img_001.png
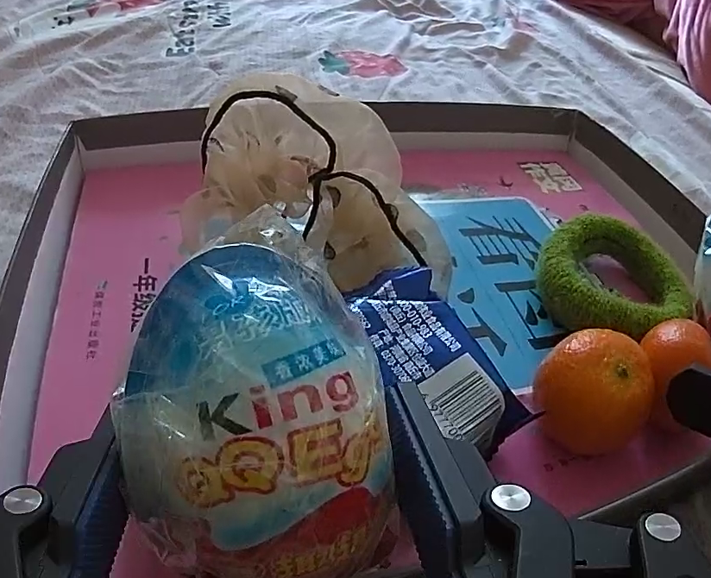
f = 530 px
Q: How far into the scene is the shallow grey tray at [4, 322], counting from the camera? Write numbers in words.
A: fourteen centimetres
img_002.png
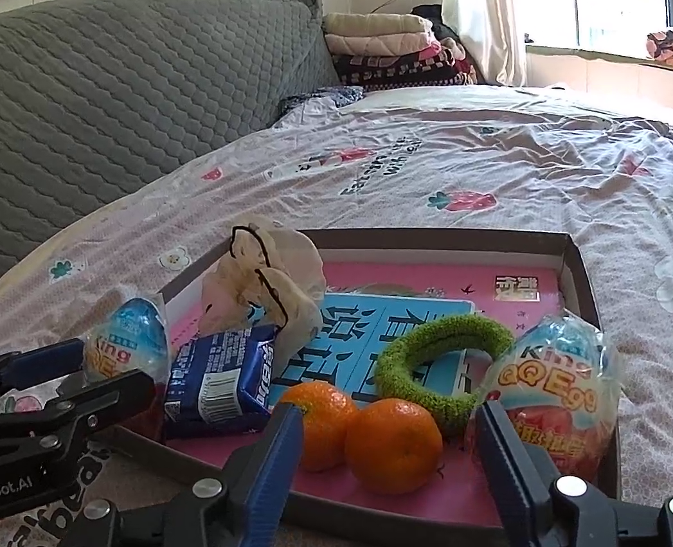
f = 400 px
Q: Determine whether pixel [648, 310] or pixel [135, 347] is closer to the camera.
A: pixel [135, 347]
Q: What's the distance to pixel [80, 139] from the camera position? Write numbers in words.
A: seventy centimetres
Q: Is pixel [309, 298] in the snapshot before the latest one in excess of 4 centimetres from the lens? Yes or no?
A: yes
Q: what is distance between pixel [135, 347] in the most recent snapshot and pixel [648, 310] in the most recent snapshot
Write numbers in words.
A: thirty-one centimetres
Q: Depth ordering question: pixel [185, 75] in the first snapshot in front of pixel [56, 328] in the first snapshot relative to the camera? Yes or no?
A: no
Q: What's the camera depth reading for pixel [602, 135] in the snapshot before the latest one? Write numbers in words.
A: twenty-nine centimetres
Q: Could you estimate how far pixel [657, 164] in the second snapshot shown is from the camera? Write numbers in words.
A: forty-two centimetres
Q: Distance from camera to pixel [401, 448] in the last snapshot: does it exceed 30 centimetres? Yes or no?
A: no
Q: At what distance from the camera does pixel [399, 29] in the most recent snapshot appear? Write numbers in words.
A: one hundred sixty-one centimetres
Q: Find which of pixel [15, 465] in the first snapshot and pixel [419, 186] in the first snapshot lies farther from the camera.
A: pixel [419, 186] in the first snapshot
